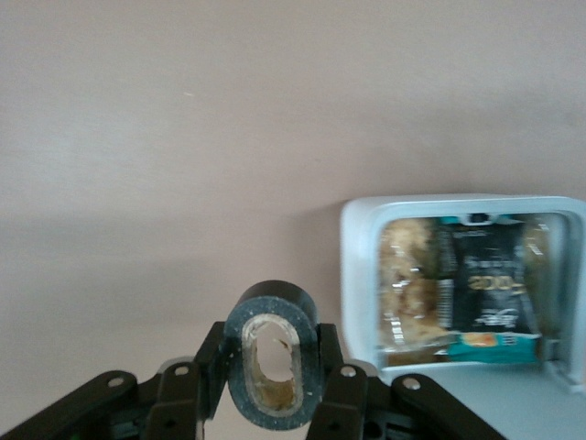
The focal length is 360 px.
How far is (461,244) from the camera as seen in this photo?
0.745 feet

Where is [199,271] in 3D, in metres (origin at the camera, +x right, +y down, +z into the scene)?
(-0.092, 0.045, 0.337)

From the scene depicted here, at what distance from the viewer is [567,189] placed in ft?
1.111

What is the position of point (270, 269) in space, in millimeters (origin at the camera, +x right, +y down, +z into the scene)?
(-24, 43, 339)

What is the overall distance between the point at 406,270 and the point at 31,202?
332 mm

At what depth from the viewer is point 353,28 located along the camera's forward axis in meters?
0.311

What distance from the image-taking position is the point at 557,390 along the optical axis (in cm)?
25.3

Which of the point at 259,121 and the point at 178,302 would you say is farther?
the point at 178,302

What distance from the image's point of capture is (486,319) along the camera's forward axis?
23.2cm

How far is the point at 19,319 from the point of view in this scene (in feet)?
1.105

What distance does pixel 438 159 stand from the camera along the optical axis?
1.082 ft

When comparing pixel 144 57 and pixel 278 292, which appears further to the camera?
pixel 144 57

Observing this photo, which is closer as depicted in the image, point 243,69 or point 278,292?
point 278,292

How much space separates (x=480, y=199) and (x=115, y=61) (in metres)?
0.313

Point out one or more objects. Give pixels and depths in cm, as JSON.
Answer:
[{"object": "bin", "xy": [363, 275], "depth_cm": 22.3}, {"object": "black tape roll", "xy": [274, 295], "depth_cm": 14.3}]

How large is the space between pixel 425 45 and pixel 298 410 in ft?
1.029

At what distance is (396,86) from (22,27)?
1.074 ft

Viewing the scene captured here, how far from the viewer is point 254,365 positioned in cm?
14.9
